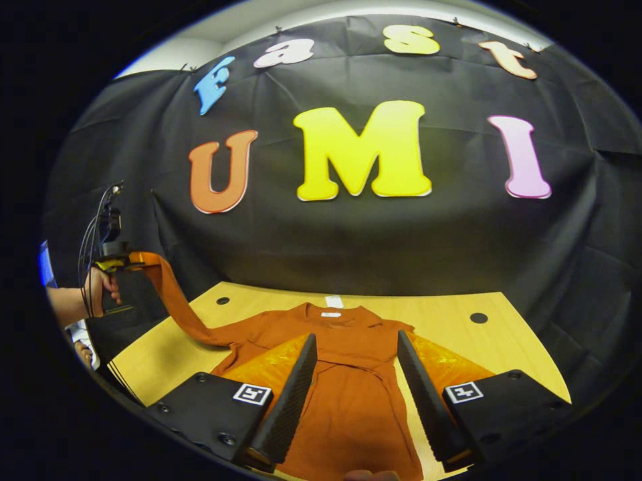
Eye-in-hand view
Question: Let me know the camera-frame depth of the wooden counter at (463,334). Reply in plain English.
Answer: Roughly 390 millimetres.

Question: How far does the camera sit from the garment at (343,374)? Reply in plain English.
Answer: I'd estimate 341 millimetres.

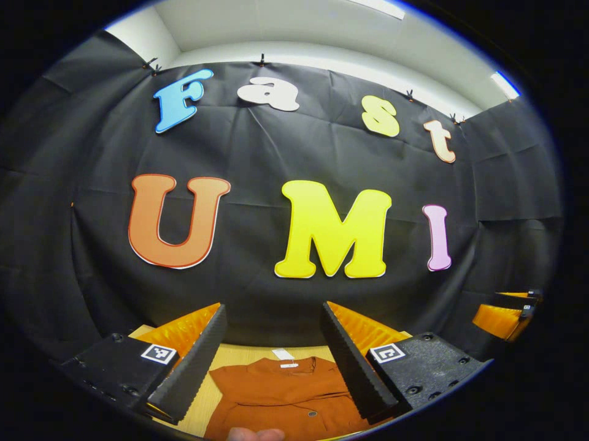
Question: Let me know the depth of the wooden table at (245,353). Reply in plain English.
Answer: Roughly 501 millimetres.

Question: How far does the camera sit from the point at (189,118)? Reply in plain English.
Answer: I'd estimate 526 millimetres.

